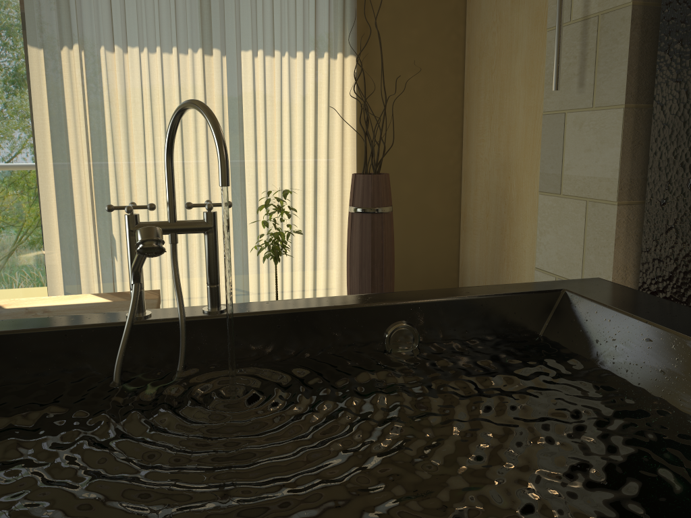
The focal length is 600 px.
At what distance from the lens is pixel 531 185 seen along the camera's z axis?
9.94ft

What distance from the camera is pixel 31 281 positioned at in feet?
11.3

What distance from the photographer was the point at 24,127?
3290 millimetres

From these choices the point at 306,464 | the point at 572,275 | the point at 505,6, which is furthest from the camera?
the point at 505,6

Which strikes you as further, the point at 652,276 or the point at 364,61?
the point at 364,61

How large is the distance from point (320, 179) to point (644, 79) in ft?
6.47

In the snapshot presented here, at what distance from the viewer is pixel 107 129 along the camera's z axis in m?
3.21

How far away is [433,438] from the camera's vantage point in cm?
101

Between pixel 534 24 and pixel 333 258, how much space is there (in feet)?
5.51

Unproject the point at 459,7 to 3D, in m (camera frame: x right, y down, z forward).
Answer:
(0.69, -1.46, 3.62)

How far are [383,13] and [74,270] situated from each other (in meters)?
2.28

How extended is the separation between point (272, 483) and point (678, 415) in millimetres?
737

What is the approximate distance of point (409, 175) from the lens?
372 cm

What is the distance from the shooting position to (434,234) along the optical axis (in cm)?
382

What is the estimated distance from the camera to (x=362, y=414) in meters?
1.10

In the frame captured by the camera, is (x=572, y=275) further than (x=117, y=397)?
Yes

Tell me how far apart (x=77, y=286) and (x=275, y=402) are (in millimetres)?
2535

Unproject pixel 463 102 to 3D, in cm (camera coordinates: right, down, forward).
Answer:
(73, -92, 372)

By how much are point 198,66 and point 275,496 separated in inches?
113

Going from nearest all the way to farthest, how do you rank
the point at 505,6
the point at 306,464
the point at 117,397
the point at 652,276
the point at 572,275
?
the point at 306,464, the point at 117,397, the point at 652,276, the point at 572,275, the point at 505,6

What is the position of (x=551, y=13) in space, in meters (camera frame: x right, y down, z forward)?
(0.77, -0.89, 2.24)

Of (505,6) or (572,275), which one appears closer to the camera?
(572,275)

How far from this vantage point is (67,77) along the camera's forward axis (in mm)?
3116
